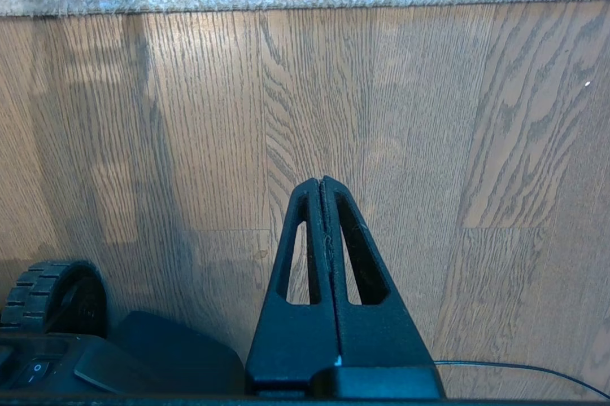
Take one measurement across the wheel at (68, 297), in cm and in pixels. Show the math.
Actual span ≈ 12.5 cm
Edge pixels: (8, 295), (105, 299)
Span in the image = √((105 - 8)² + (299 - 295)²) = 97 px
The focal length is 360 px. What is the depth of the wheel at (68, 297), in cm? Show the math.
Depth = focal length × actual span / span in the image = 360 × 12.5 / 97 = 46.4 cm
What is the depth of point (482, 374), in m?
0.581
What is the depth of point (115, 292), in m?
0.549
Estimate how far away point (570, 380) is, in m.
0.585
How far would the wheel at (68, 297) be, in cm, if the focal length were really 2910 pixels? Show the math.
Depth = focal length × actual span / span in the image = 2910 × 12.5 / 97 = 375.0 cm
